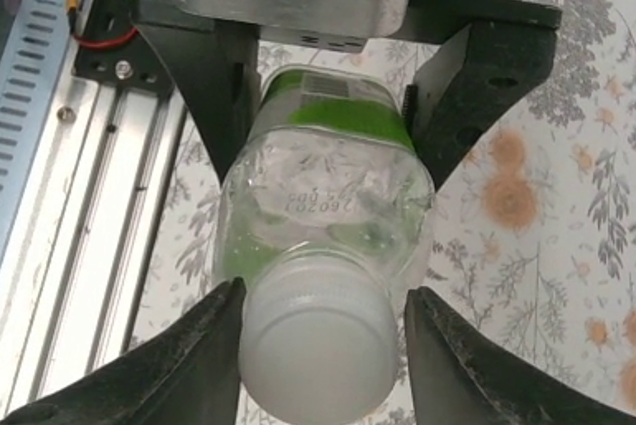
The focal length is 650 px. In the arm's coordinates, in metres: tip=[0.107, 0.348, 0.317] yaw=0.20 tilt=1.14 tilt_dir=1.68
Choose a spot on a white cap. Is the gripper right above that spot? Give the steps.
White cap: at (319, 338)
Where the gripper would land: (324, 299)
Gap right in the image ≈ -0.004 m
Gap up in the image ≈ -0.010 m
Image right, in the arm's axes = (cos(yaw), sin(yaw)) = (cos(0.20), sin(0.20)) = (0.980, 0.199)
Image up, in the arm's axes = (-sin(yaw), cos(yaw)) = (-0.199, 0.980)
Move = gap right * image right + gap up * image up = -0.004 * (0.980, 0.199) + (-0.010) * (-0.199, 0.980) = (-0.002, -0.011) m
Target = tip + move = (0.107, 0.348) + (-0.002, -0.011) = (0.105, 0.337) m
Distance to move = sqrt((-0.002)^2 + (-0.011)^2) = 0.011 m
Lined up (within 0.02 m)? 0.011 < 0.02, so yes
